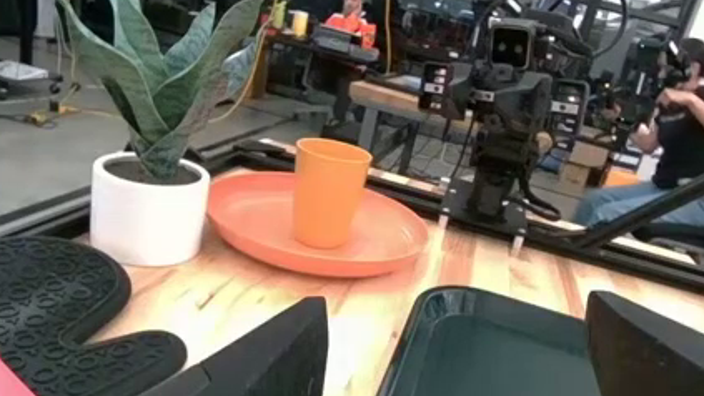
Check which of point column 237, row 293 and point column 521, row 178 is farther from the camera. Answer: point column 521, row 178
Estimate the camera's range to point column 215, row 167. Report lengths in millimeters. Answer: 755
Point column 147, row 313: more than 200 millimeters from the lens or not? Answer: yes
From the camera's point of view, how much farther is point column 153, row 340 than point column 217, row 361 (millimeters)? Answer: 293
